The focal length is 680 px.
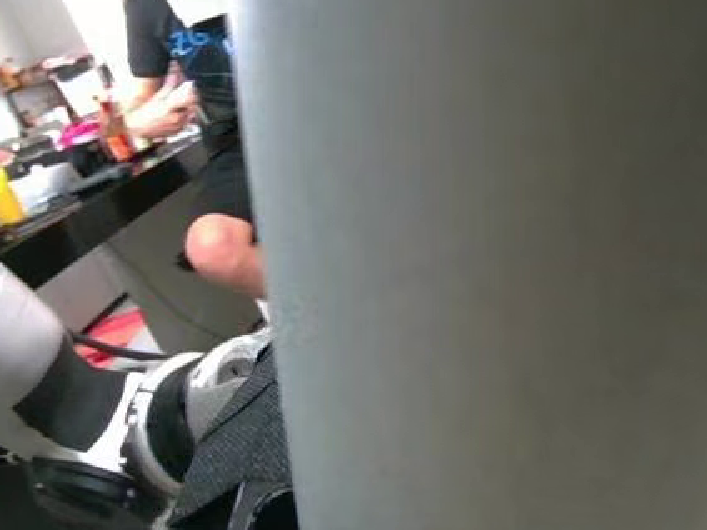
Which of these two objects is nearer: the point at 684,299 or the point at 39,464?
the point at 684,299

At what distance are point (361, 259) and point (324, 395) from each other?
14 millimetres

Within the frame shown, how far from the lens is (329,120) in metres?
0.047

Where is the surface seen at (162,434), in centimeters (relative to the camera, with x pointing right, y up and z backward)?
(-8.7, -7.7, -32.8)

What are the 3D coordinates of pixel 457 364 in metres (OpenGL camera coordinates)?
(0.008, -0.007, -0.049)

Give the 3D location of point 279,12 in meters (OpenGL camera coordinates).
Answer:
(-0.005, 0.017, -0.046)

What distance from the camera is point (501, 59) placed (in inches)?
1.55

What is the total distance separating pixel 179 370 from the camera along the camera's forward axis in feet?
1.128

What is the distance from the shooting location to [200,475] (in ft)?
0.241

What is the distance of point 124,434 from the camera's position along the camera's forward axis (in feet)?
1.095

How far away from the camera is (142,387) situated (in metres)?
0.340

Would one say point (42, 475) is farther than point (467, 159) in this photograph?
Yes

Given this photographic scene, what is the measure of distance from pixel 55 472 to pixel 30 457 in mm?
15

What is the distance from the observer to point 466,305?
0.154 feet

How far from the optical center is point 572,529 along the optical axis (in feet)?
0.177

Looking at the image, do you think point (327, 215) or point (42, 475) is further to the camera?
point (42, 475)

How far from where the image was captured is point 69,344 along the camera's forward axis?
0.342m
